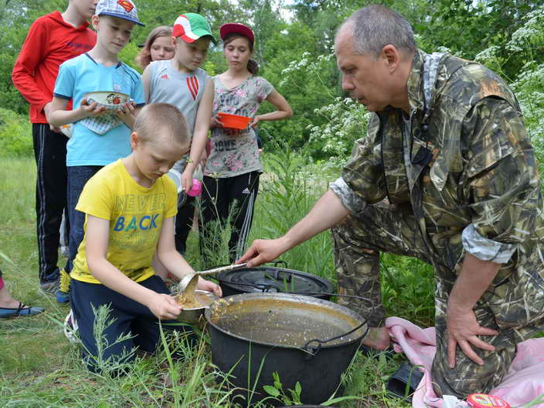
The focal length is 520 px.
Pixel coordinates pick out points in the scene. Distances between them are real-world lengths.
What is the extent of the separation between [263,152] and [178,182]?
1.29 m

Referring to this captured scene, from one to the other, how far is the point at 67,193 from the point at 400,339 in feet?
7.87

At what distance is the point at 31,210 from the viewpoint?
6.84 meters

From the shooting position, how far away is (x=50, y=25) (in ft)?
11.9

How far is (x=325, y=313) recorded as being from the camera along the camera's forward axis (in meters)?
2.61

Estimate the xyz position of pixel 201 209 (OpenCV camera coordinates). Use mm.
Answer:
(-559, 40, 4187)

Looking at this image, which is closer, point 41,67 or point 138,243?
point 138,243

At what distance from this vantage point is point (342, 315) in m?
2.55

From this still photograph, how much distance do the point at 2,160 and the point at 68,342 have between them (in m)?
12.0

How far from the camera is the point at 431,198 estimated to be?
7.95ft

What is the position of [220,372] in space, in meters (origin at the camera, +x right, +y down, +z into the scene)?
(-0.23, 0.74, 2.29)

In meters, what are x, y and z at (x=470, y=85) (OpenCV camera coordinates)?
(0.83, -0.50, 2.17)

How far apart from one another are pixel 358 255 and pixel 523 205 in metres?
1.11

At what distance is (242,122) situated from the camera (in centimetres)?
429

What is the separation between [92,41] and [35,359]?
229 centimetres

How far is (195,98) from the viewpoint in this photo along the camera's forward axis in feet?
13.2

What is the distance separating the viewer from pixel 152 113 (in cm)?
268

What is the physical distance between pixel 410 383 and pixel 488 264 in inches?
32.0

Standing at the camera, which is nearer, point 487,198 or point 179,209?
point 487,198

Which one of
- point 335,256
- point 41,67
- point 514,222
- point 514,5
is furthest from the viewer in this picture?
point 514,5

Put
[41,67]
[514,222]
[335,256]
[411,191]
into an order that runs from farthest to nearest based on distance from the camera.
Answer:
1. [41,67]
2. [335,256]
3. [411,191]
4. [514,222]

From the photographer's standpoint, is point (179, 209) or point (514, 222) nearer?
point (514, 222)

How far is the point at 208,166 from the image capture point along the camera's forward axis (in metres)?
4.43
